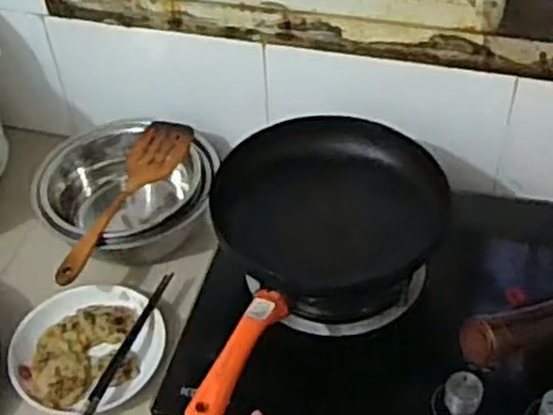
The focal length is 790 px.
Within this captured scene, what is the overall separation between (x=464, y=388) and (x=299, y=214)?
272mm

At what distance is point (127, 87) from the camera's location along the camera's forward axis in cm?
124.0

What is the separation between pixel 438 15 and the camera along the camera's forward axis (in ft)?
3.303

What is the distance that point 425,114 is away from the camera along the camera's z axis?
3.760ft

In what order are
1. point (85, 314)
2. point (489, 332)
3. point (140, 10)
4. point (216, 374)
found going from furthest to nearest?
point (140, 10), point (85, 314), point (216, 374), point (489, 332)

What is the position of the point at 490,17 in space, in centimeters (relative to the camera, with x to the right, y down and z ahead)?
(26.6, -23.6, 98.2)

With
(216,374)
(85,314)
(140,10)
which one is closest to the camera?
(216,374)

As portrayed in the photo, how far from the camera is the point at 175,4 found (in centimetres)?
111.2

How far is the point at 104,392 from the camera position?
929 millimetres

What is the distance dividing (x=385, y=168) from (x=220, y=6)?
1.118 ft

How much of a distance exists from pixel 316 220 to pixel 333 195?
39 millimetres

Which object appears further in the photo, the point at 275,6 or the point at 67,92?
the point at 67,92

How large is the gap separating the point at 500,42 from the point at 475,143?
0.174 m

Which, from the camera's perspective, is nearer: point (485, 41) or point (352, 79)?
point (485, 41)

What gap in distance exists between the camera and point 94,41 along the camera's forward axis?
47.49 inches

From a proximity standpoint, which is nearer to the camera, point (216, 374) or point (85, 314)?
point (216, 374)

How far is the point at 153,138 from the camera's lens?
3.697 ft

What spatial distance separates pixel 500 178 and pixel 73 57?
2.196ft

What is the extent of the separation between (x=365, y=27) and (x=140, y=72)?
1.222ft

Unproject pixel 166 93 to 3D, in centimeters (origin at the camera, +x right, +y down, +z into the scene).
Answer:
(-17.2, -17.7, 123.0)

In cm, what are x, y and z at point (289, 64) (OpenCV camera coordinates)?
(1.9, -20.9, 115.9)

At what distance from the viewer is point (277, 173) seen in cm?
92.7

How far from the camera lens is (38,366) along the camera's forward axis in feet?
3.190
